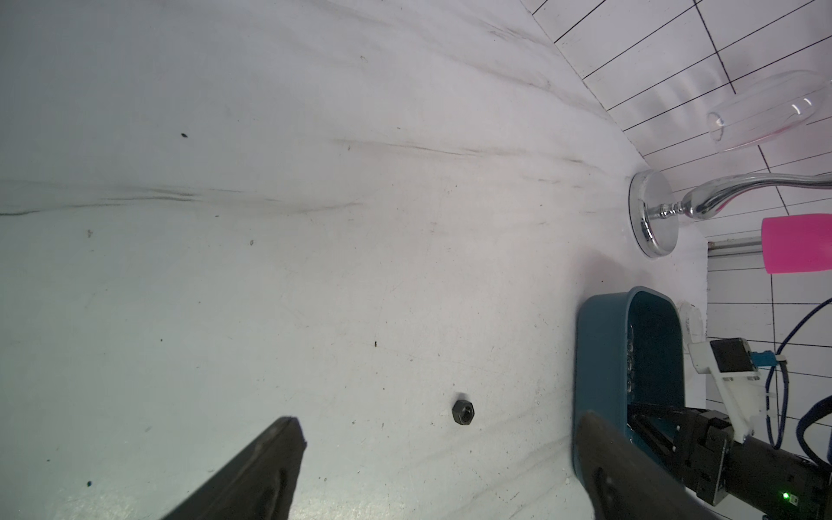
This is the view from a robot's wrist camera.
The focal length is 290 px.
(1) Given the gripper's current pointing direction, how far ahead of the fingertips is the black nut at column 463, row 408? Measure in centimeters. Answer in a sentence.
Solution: Along the gripper's pointing direction, the black nut at column 463, row 408 lies ahead of the fingertips by 12.1 centimeters.
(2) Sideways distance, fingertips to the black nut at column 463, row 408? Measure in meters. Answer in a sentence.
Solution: To line the gripper up with the black nut at column 463, row 408, it needs to move 0.036 meters right.
